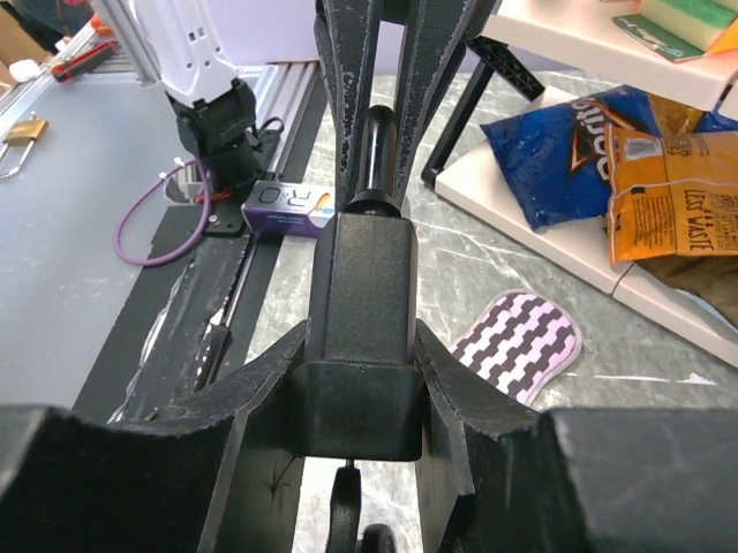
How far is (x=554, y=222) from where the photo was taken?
1.541 feet

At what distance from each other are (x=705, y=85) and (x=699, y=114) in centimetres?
27.6

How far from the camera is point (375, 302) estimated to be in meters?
0.092

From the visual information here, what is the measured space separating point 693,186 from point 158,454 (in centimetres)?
49.9

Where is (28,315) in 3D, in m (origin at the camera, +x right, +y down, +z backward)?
(-0.397, 0.047, -0.509)

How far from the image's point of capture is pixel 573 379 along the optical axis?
0.406m

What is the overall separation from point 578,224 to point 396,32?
0.440m

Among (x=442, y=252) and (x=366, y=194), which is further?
(x=442, y=252)

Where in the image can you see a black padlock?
(363, 334)

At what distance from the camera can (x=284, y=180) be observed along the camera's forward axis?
2.007ft

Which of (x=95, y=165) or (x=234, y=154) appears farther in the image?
(x=95, y=165)

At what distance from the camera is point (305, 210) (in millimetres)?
514

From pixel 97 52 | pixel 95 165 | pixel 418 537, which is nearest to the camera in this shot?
pixel 418 537

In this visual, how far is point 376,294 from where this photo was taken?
0.093 metres

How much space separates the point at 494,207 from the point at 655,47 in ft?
0.759

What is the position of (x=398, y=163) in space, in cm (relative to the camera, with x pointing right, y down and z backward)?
(0.6, -3.3, -13.5)

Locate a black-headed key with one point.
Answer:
(346, 507)

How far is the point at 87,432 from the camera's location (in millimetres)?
39

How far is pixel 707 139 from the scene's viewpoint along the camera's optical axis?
0.442 m
